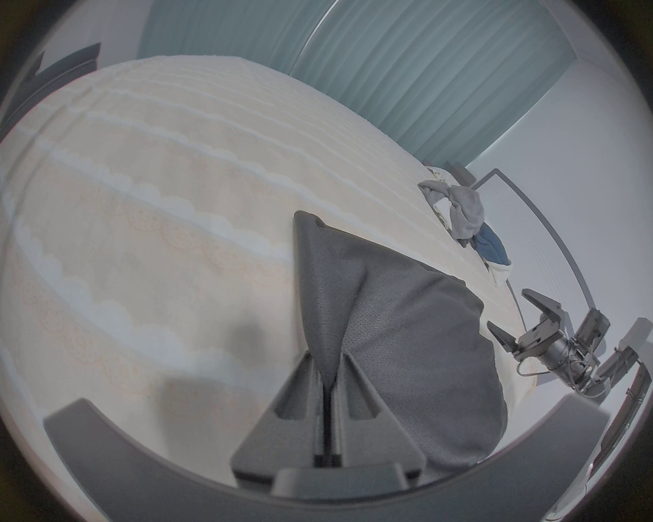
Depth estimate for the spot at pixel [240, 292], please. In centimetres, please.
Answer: 9.1 cm
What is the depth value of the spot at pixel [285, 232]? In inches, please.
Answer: 5.1 in
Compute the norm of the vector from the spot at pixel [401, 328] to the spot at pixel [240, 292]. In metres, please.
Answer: 0.128 m
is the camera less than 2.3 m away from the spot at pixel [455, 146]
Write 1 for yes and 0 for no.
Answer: 1
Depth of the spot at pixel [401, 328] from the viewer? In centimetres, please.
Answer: 13.8 cm
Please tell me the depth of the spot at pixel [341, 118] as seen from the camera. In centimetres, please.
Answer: 50.2 cm
